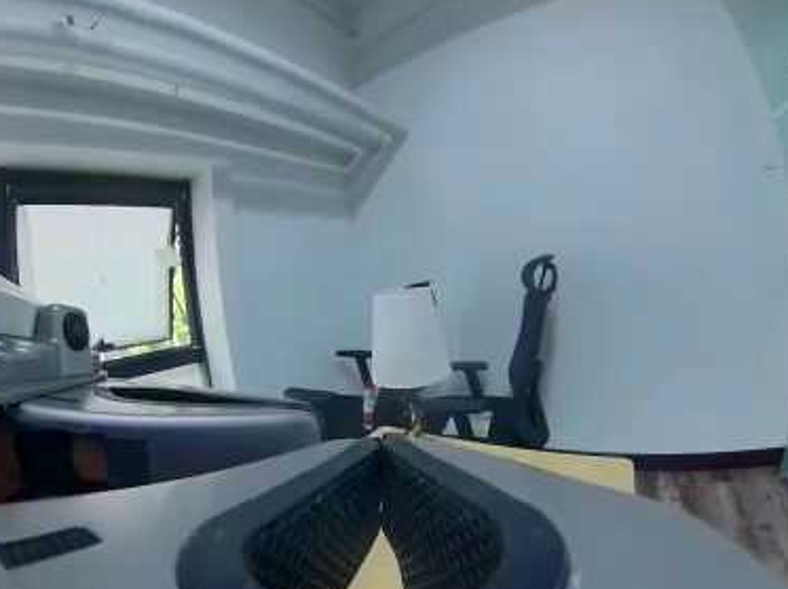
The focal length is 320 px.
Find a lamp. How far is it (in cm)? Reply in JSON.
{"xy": [408, 336], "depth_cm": 56.4}
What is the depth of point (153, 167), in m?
1.267
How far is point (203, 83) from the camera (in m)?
1.082
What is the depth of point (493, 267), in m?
1.579
